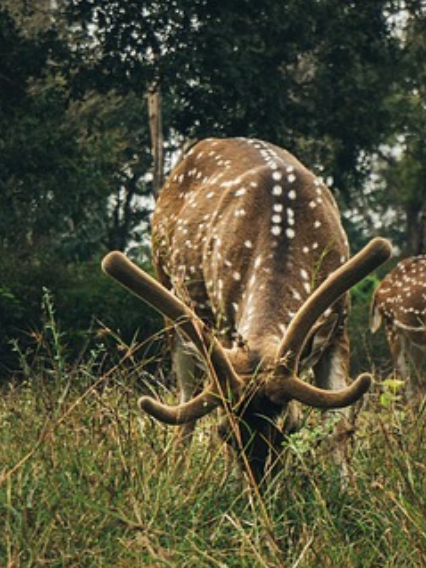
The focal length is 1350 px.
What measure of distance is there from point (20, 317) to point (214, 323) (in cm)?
782

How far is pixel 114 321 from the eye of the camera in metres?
16.7

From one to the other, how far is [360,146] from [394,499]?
13464mm

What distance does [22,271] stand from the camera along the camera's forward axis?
17.5m

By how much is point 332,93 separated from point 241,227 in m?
10.5

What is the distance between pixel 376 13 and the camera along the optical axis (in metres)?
17.9

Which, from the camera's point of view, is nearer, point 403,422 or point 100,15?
point 403,422

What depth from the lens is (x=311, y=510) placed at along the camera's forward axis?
5.77 metres

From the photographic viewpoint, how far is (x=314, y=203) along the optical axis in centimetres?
744

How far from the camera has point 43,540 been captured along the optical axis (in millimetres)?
4810

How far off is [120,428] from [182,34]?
9.06 meters

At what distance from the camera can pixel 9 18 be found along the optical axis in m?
16.0

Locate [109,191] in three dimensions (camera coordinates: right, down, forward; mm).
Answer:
(-1984, -1779, 25904)

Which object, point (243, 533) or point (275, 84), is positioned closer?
point (243, 533)

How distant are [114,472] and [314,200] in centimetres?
249

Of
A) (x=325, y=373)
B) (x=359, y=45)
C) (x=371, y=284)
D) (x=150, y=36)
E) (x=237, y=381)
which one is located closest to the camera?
(x=237, y=381)

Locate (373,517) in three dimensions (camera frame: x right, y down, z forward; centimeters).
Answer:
(67, 97, 557)

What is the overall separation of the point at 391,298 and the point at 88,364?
7.29 m

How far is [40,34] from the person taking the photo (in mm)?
15771

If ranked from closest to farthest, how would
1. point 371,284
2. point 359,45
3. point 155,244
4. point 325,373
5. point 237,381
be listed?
point 237,381, point 325,373, point 155,244, point 359,45, point 371,284

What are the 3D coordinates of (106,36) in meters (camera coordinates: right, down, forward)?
(-1.18, -2.74, 14.93)

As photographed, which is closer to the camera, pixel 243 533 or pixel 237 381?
pixel 243 533

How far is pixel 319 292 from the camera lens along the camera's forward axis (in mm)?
5978
